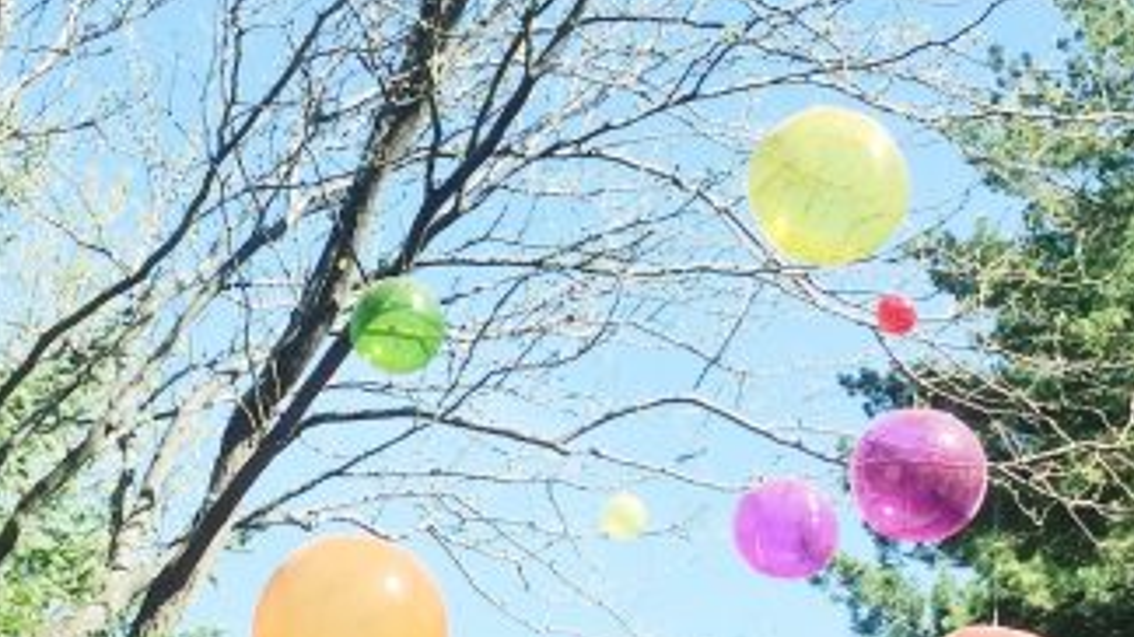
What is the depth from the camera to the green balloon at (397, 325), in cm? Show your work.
Edge pixels: (397, 276), (397, 375)
Physical size across the line of sight ≈ 25.1 cm
Size in the image = 375 - 276 = 99 px
Focal length ≈ 1720 px
Distance from the camera = focal length * physical size / size in the image = 1720 * 25.1 / 99 = 436.1 cm
